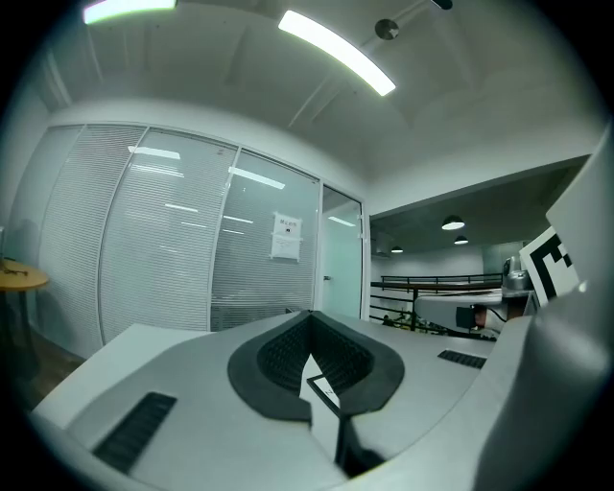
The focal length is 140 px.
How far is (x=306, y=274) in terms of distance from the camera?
1.840 metres

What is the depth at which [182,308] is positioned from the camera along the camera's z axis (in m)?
1.040

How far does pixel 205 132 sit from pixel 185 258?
1523 mm

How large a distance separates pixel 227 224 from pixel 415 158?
3.196 metres

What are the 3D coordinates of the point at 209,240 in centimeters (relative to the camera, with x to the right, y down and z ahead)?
(-99.1, -3.4, 127.0)

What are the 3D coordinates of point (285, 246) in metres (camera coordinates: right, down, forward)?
(-0.289, 0.040, 1.713)

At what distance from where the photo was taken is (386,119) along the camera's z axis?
2209mm

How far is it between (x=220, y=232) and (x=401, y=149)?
3457 mm

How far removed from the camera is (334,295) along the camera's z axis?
3.009m

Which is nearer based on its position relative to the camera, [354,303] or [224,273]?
[224,273]

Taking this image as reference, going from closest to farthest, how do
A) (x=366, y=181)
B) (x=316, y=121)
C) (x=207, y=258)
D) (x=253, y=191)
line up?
(x=207, y=258)
(x=253, y=191)
(x=316, y=121)
(x=366, y=181)

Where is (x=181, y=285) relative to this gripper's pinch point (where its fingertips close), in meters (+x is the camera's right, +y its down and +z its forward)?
(-1.205, 0.339, 0.959)

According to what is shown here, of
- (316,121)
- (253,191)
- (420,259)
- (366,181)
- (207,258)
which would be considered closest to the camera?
(207,258)

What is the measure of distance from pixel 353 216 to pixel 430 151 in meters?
1.925

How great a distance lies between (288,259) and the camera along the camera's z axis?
1726 mm

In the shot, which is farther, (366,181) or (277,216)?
(366,181)

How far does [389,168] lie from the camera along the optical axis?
2560 mm

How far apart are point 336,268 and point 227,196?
2478 mm

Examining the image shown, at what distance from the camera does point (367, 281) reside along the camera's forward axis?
8.221ft

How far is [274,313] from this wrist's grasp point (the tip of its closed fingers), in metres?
1.659

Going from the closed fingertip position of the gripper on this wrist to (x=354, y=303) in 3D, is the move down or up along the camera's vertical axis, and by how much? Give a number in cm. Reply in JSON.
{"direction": "down", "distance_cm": 107.7}

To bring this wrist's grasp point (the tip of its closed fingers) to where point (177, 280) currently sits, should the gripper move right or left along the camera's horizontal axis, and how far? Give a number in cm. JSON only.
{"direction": "left", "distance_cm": 124.6}

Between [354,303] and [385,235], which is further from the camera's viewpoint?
[385,235]

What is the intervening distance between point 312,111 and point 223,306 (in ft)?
10.585

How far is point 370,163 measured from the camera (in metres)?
3.000

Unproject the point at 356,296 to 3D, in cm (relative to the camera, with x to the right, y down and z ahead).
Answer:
(87.2, 99.4, 253.6)

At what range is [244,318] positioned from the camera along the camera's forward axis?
1.345 metres
